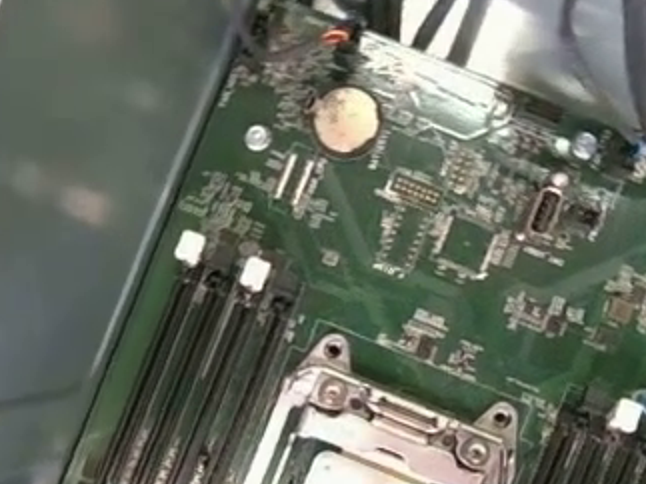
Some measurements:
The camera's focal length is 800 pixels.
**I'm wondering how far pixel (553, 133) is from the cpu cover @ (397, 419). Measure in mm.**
approximately 101 millimeters

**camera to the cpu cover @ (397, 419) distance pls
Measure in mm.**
approximately 235 millimeters

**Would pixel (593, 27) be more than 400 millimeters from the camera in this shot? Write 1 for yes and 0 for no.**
0

